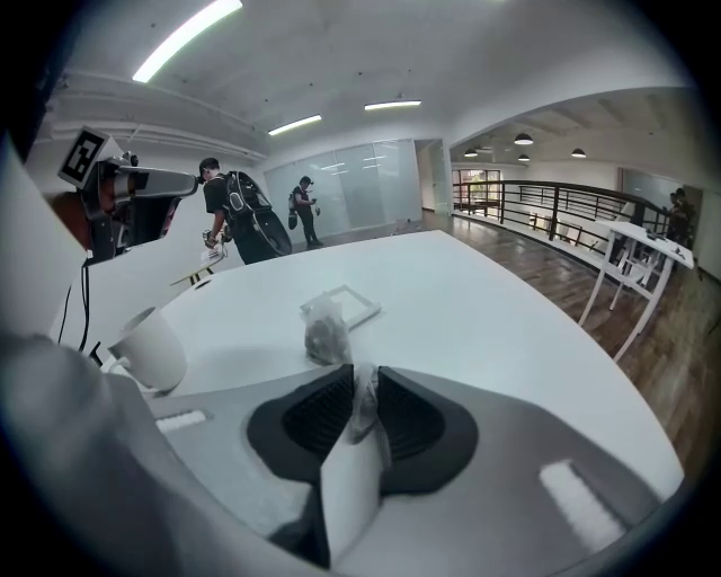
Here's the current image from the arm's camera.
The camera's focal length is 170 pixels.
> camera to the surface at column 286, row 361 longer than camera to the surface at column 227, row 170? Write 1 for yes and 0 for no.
0
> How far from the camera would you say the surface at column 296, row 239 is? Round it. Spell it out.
four hundred forty-seven centimetres
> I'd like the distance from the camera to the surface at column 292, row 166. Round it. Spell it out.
three hundred seventy-one centimetres
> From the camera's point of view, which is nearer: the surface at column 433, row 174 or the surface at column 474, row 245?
the surface at column 474, row 245
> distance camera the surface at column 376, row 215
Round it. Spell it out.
four hundred forty-three centimetres
